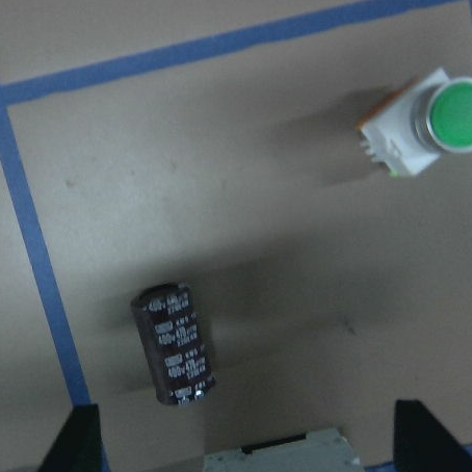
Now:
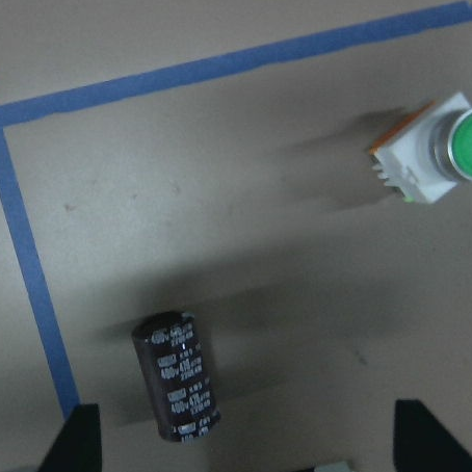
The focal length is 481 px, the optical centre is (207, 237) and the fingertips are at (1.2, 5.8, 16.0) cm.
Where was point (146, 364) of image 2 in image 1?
[144, 331]
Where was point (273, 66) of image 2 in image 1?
[264, 45]
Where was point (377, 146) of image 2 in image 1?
[364, 122]
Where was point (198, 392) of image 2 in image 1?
[194, 357]
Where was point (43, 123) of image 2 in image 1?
[45, 101]
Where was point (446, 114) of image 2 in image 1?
[426, 89]
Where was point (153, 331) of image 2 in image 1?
[150, 299]
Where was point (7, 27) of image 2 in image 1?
[10, 10]
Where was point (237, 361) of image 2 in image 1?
[232, 330]
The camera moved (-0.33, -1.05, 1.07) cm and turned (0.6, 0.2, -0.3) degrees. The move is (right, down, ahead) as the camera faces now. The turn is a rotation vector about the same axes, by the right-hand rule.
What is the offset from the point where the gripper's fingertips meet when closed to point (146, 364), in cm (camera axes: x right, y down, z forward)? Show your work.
Match in image 1: (144, 331)
Lens distortion: small
Corrected for the turn = (144, 331) rotated by (-0.6, -0.2, 0.3) degrees = (142, 336)
Shift in y = 336 - 364 = -28 px
Pixels from centre = 336 - 237 = 99 px
Depth = (focal length × move down - pixels from centre × move ahead) / shift = (481 × (-1.05) - 99 × 1.07) / (-28) = (-505.05 - 105.93) / (-28) = -610.98 / (-28) = 21.8 cm
Right of the camera = (x - centre x) × depth / focal length = (146 - 207) × 21.8 / 481 = -2.8 cm
Down from the camera = (y - centre y) × depth / focal length = (364 - 237) × 21.8 / 481 = 5.8 cm
From the fingertips = (right, down, depth) - fingertips = (-2.8, 5.8, 21.8) - (1.2, 5.8, 16.0) = (-4.0, 0.0, 5.8) cm
Between the fingers? no
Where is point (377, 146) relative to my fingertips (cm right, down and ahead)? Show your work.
Match in image 1: (364, 122)
Lens distortion: small
Corrected for the turn = (364, 122) rotated by (-0.6, -0.2, 0.3) degrees = (362, 128)
Shift in y = 128 - 146 = -18 px
Pixels from centre = 128 - 237 = -109 px
Depth = (focal length × move down - pixels from centre × move ahead) / shift = (481 × (-1.05) - (-109) × 1.07) / (-18) = (-505.05 - (-116.63)) / (-18) = -388.42 / (-18) = 21.6 cm
Right of the camera = (x - centre x) × depth / focal length = (377 - 207) × 21.6 / 481 = 7.6 cm
Down from the camera = (y - centre y) × depth / focal length = (146 - 237) × 21.6 / 481 = -4.1 cm
From the fingertips = (right, down, depth) - fingertips = (7.6, -4.1, 21.6) - (1.2, 5.8, 16.0) = (6.4, -9.9, 5.6) cm
Between the fingers? no
